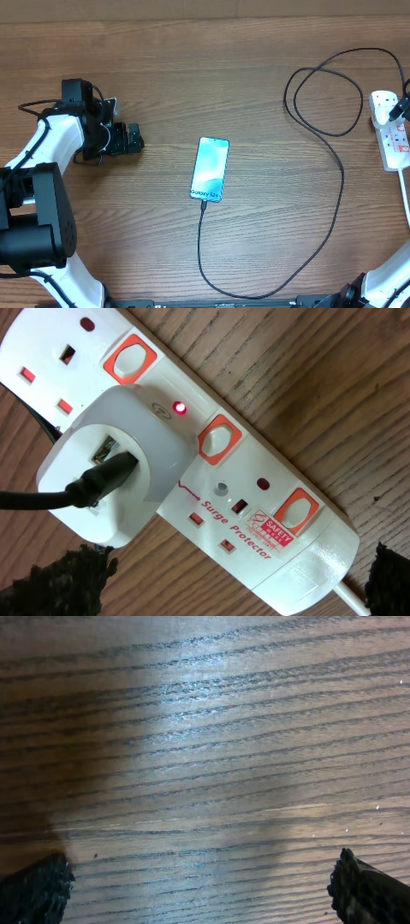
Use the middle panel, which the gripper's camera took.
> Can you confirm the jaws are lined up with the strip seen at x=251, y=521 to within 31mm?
Yes.
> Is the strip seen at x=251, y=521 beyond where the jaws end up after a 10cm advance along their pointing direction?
No.
